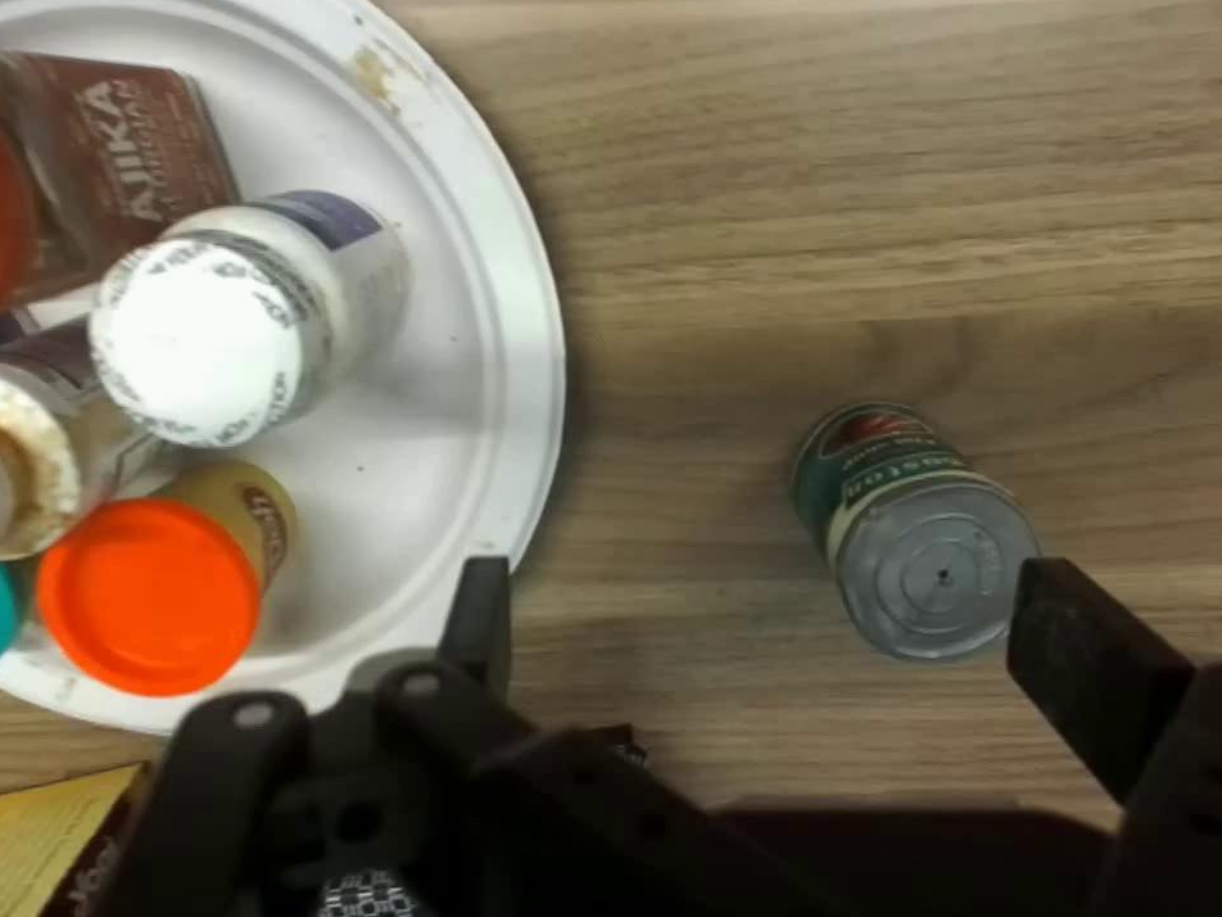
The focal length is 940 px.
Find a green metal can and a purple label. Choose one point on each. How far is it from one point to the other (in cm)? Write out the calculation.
Green metal can: pixel (922, 533), depth ~ 20.5 cm
Purple label: pixel (329, 215), depth ~ 21.2 cm
Difference across the image ~ 14.9 cm
Depth difference = 21.2 - 20.5 = 0.7 cm
Total distance = sqrt(difference across the image**2 + depth difference**2) = sqrt(14.9**2 + 0.7**2) = 14.9 cm
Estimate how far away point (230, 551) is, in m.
0.222
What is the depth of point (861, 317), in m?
0.253
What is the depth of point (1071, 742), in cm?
14.2
